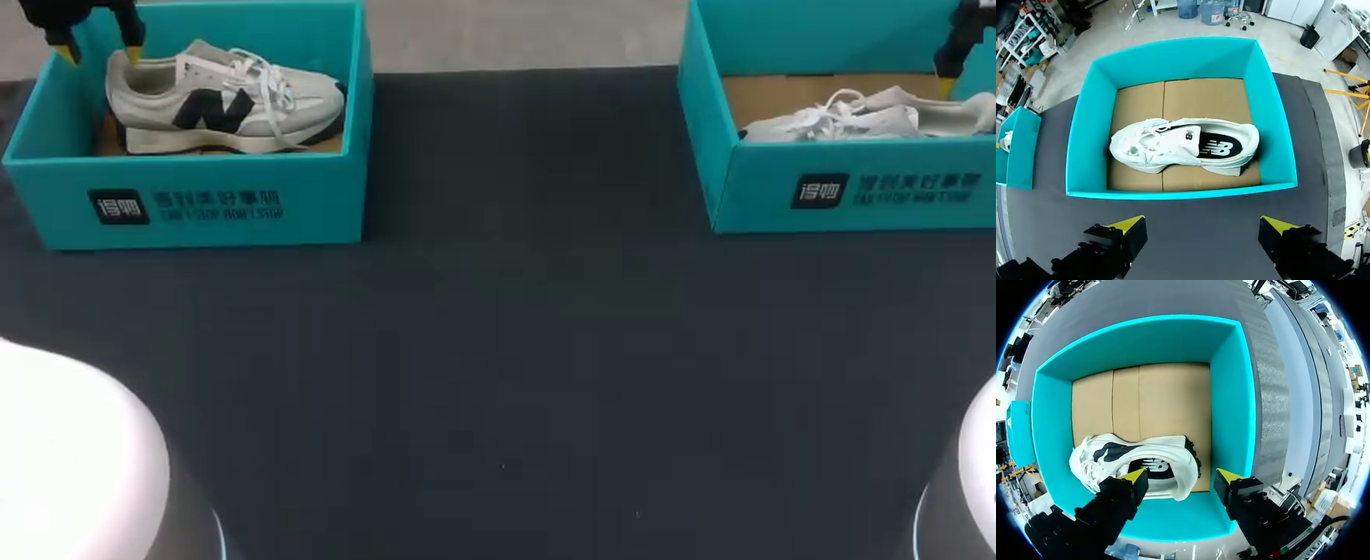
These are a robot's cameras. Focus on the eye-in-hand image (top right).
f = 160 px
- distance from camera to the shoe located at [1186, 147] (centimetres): 24
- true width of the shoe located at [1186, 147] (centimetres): 7
